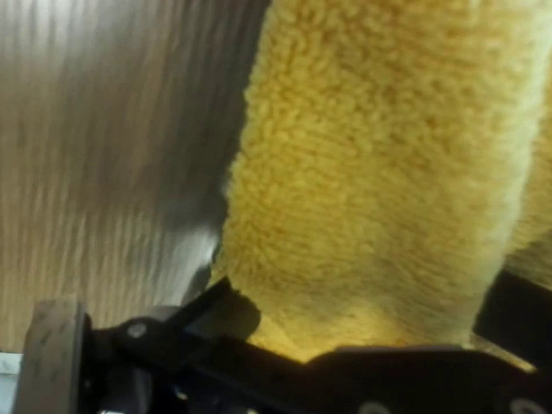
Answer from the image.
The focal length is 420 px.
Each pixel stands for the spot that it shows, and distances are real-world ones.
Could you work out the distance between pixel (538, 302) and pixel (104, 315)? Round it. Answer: 5 inches
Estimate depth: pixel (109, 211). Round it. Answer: 5 inches
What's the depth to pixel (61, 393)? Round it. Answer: 3 inches
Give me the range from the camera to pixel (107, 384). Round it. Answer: 4 inches
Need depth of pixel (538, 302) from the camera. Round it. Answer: 4 inches
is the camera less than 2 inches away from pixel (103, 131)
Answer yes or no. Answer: No
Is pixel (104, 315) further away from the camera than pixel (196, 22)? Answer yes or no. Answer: Yes
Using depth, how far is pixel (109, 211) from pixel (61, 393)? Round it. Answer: 2 inches
